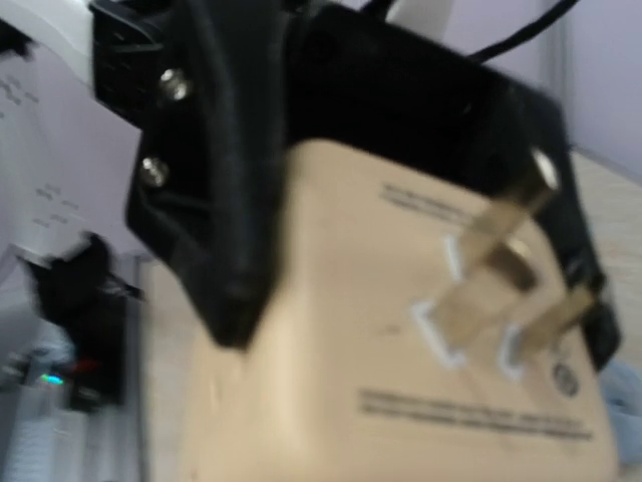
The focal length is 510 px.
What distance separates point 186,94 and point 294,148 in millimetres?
37

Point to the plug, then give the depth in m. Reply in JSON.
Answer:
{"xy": [401, 402], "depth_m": 0.055}

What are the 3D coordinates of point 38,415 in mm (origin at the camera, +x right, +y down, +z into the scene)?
(-295, 185, 488)

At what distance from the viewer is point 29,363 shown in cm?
56.5

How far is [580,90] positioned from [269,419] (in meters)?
0.908

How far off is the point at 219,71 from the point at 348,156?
0.082ft

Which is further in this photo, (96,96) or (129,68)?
(96,96)

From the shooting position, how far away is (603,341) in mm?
81

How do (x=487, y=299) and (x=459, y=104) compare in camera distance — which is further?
(x=459, y=104)

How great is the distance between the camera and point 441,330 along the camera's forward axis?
6.2cm

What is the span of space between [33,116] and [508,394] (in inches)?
17.86

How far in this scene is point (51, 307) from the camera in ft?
1.580

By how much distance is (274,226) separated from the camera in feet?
0.211

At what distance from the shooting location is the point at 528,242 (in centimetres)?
8.4

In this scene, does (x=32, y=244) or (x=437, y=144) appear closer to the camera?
(x=437, y=144)

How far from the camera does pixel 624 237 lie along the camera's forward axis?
0.566 metres

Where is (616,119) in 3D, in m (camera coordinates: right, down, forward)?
(0.476, -0.192, 0.730)

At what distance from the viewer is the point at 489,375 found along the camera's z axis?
0.202ft
